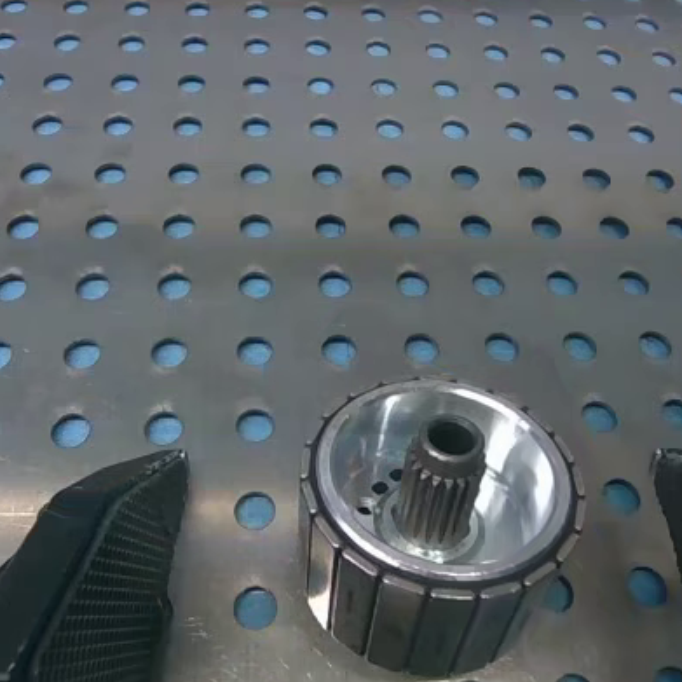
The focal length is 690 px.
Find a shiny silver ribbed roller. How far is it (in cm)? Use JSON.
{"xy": [443, 501], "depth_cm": 8.5}
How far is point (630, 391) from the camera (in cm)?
13.2
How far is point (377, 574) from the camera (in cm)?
8.4
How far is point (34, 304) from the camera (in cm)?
13.4
